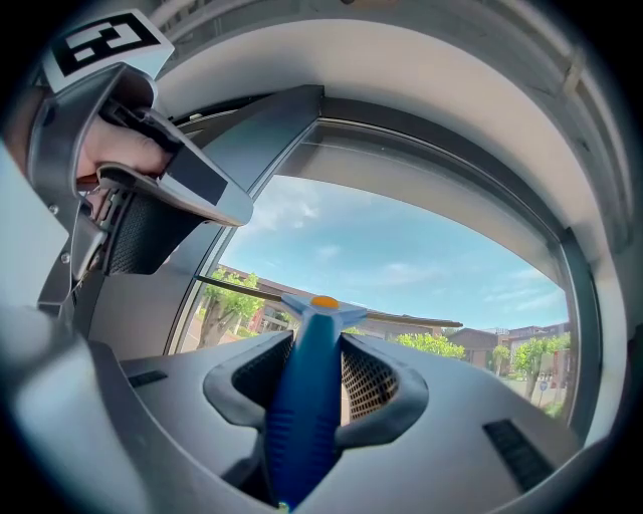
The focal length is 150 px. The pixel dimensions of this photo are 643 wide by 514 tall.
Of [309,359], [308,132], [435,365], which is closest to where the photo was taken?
[435,365]

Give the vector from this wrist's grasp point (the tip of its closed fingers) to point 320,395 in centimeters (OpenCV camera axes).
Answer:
(0.9, 1.3, -4.7)

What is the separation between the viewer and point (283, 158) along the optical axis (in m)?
0.336

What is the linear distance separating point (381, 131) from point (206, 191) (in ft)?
2.049

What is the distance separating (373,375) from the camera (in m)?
0.062

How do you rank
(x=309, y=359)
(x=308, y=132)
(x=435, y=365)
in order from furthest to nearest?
(x=308, y=132) > (x=309, y=359) > (x=435, y=365)

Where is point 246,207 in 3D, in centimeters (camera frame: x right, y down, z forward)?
(-5.0, -3.9, 10.0)

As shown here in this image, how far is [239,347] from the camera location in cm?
6.8

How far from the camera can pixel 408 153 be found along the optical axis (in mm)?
465

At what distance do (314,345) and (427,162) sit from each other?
0.737m

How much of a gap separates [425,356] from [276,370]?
0.268ft

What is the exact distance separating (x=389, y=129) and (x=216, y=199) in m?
0.626

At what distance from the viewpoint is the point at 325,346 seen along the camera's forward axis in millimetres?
85

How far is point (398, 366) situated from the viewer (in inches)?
2.05

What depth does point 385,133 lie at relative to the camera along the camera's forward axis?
418 mm

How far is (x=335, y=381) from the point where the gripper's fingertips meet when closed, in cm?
4.4

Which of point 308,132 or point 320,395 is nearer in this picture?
point 320,395

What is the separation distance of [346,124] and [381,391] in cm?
67.9

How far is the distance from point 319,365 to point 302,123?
54.3 cm

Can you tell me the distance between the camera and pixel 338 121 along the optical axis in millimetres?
434

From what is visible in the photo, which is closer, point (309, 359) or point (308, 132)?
point (309, 359)

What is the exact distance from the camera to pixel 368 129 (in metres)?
0.426

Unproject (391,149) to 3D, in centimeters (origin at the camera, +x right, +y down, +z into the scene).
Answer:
(29.6, -44.4, 48.4)

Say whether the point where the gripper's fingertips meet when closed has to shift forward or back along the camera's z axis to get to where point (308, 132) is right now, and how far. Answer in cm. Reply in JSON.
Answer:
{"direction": "forward", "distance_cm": 30.5}

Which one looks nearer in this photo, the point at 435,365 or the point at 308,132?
the point at 435,365

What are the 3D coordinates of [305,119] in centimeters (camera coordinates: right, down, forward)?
(-3.2, -42.7, 35.9)
